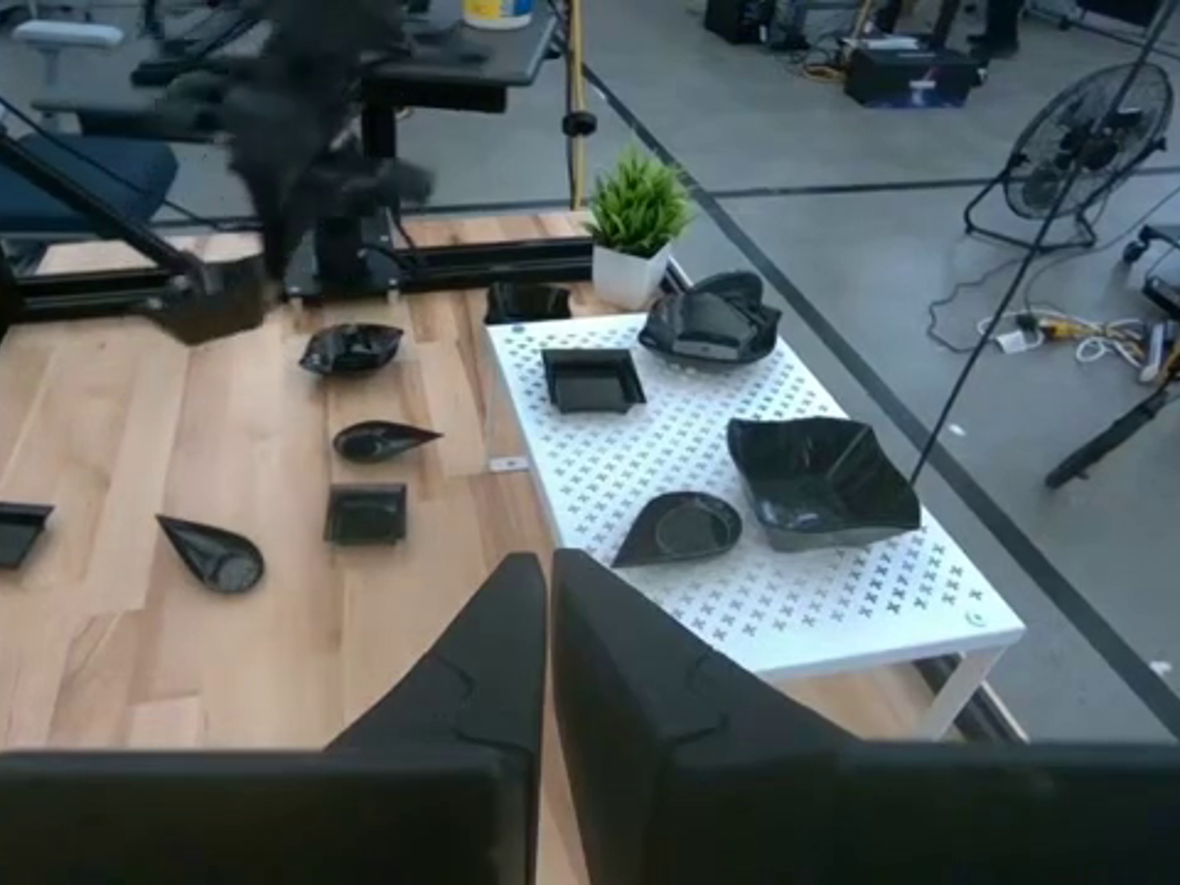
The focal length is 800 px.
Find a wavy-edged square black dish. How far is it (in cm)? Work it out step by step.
Location: (832, 500)
Edges: (744, 487), (904, 481)
Apparent size = √((904 − 744)² + (487 − 481)²) = 160 px
Real size ≈ 8.3 cm
Distance = focal length × real size ÷ apparent size = 800 × 8.3 ÷ 160 = 41.5 cm
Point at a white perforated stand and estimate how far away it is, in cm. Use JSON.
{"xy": [819, 613], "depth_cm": 40.7}
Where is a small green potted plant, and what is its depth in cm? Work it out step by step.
Location: (640, 205)
Edges: (597, 292), (662, 166)
Apparent size = √((662 − 597)² + (292 − 166)²) = 142 px
Real size ≈ 14.5 cm
Distance = focal length × real size ÷ apparent size = 800 × 14.5 ÷ 142 = 81.7 cm
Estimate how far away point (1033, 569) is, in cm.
181.4
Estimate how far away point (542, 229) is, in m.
0.993
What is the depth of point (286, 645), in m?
0.547
